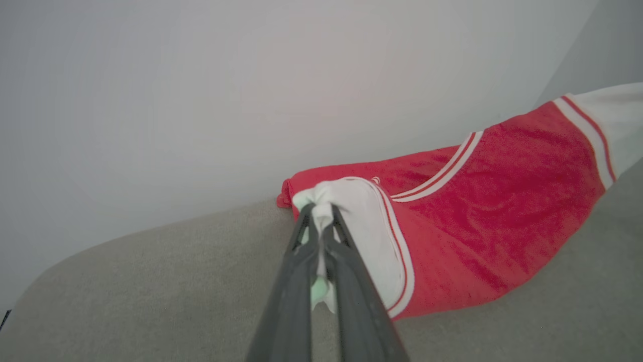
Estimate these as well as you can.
Question: I'd like to know which is nearer the camera: pixel (183, 313) or the pale wall at (251, 90).
Answer: pixel (183, 313)

Question: I'd like to know which is nearer the camera: the garment at (483, 210) or pixel (211, 127).
Answer: garment at (483, 210)

Question: I'd like to know which is nearer the camera: pixel (305, 80) or pixel (540, 284).
Answer: pixel (540, 284)

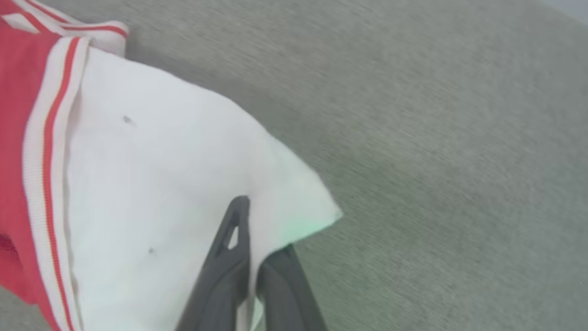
Question: I'd like to know which is nearer the camera: pixel (12, 224) or pixel (298, 41).
Answer: pixel (12, 224)

Question: I'd like to know which is nearer the camera: the garment at (137, 175) or pixel (379, 114).
Answer: garment at (137, 175)

Question: I'd like to know which is nearer the camera: pixel (473, 17) or pixel (442, 269).
Answer: pixel (442, 269)

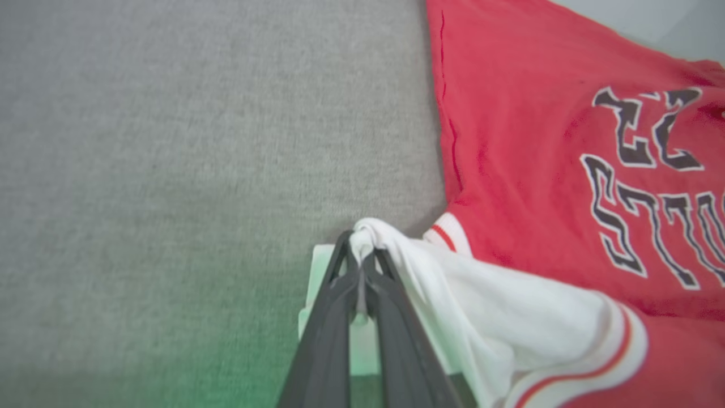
Question: I'd like to know which is nearer the camera: pixel (214, 242) or pixel (587, 158).
Answer: pixel (214, 242)

Question: I'd like to know which is nearer the camera: the shirt at (538, 170) or pixel (251, 268).
Answer: pixel (251, 268)

Question: I'd like to know which is nearer the camera: pixel (277, 128) or pixel (165, 177).
Answer: pixel (165, 177)

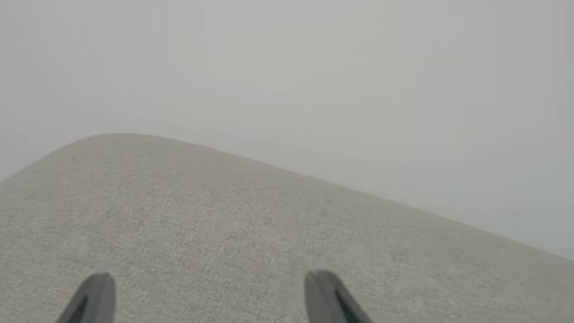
Question: I'd like to know which is nearer the camera: pixel (452, 79) or pixel (33, 61).
Answer: pixel (452, 79)

